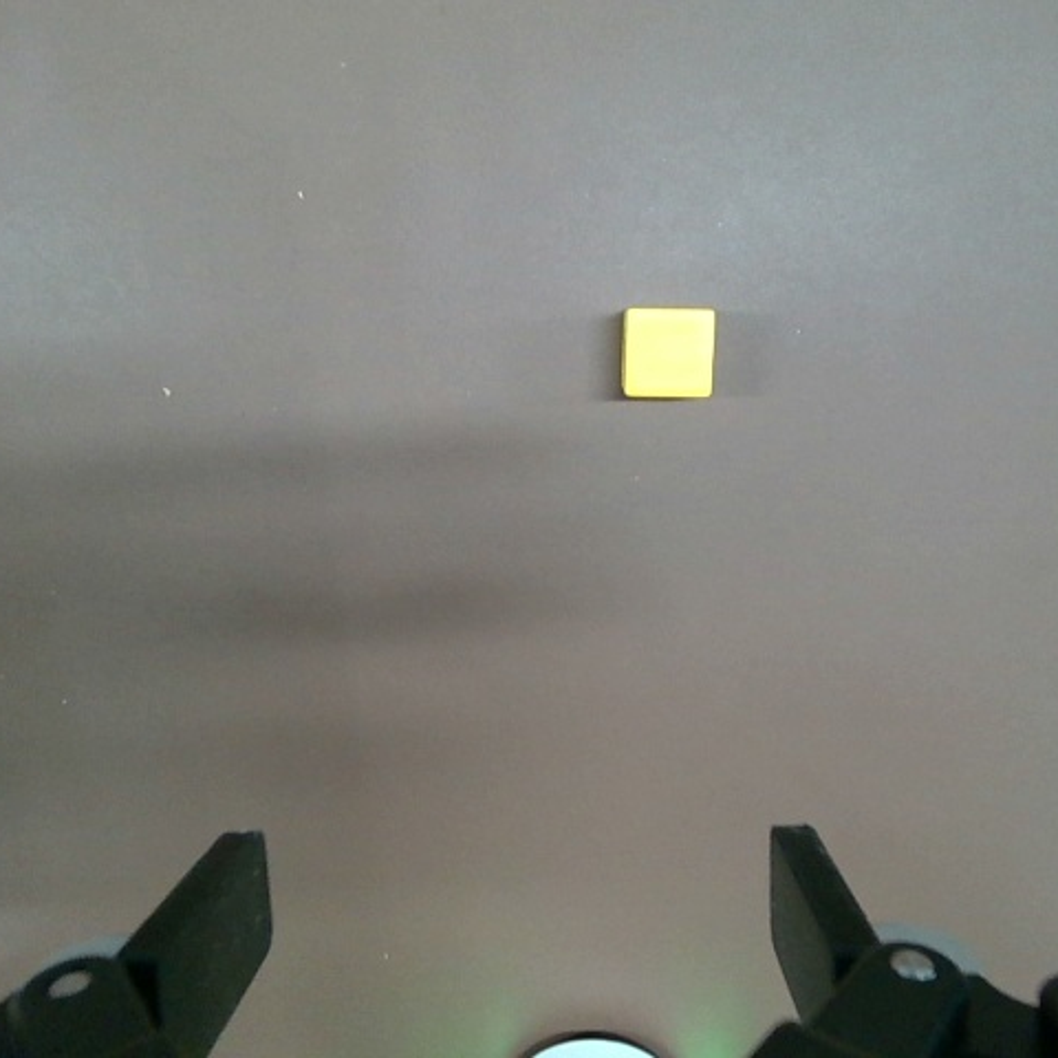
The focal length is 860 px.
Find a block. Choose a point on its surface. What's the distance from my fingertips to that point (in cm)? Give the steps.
Where the fingertips would meet: at (520, 843), depth ≈ 16.4 cm
Block: at (666, 340), depth ≈ 50.7 cm
Forward = object depth − fingertip depth = 50.7 − 16.4 = 34.3 cm
Right of the fingertips ≈ 6.4 cm
Down from the fingertips ≈ -17.4 cm
Distance = √(forward² + right² + down²) = √(34.3² + 6.4² + (-17.4)²) = 39.0 cm
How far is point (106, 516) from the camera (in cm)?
56.7
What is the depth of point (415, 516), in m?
0.563
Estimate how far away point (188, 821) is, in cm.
62.3
